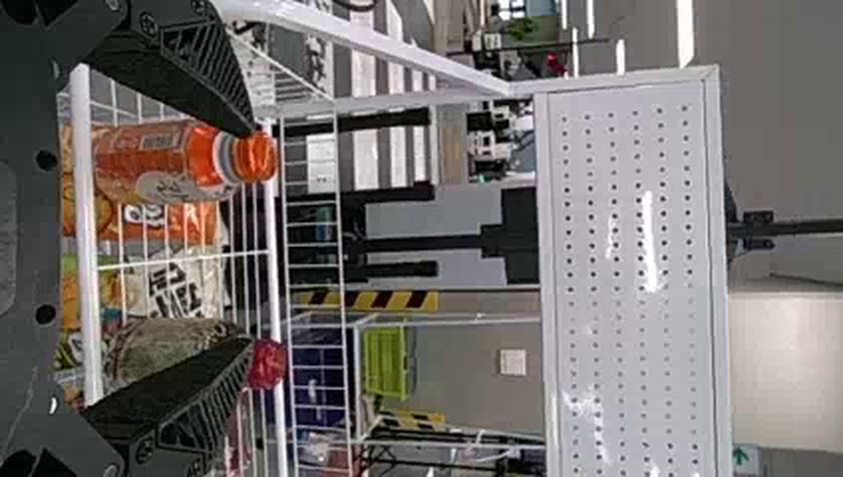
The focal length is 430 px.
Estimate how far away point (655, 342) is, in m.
0.466
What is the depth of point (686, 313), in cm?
45.9
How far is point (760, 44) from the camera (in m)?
2.609
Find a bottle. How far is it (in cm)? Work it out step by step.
Position in the image: (166, 163)
Edge pixels: (183, 122), (188, 201)
Size in the image = sqrt((188 - 183)^2 + (201 - 122)^2) = 79 px
True size: about 5.6 cm
Depth = focal length * true size / size in the image = 430 * 5.6 / 79 = 30.5 cm
